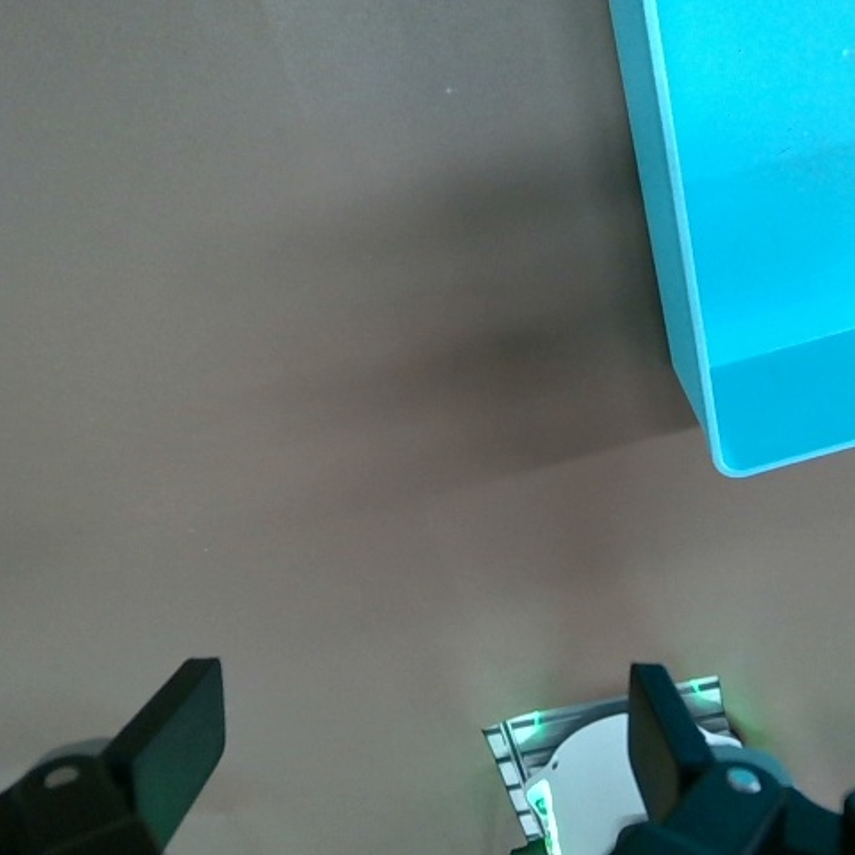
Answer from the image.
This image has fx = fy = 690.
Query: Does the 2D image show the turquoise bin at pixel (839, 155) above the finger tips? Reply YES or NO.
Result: YES.
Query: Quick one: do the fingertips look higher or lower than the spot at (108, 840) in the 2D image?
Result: Higher.
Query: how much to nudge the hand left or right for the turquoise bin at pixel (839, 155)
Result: Right by 20.5 centimeters.
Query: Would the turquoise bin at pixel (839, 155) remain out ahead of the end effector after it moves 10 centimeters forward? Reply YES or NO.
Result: YES.
